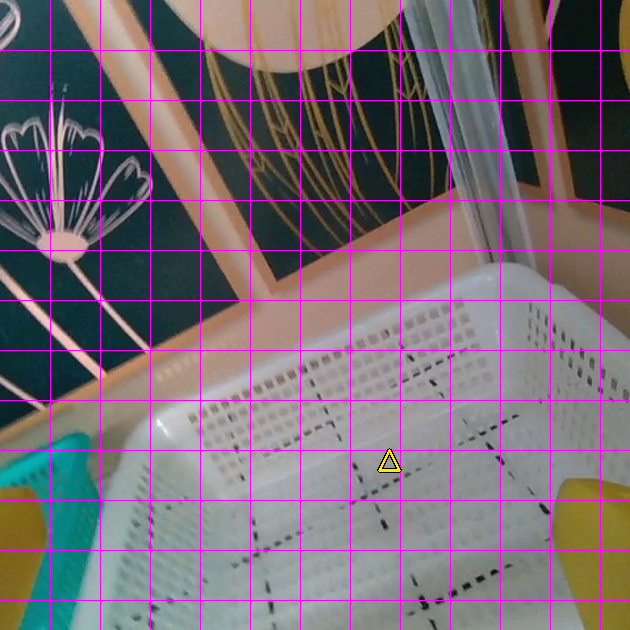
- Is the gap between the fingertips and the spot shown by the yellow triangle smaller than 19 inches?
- Yes.
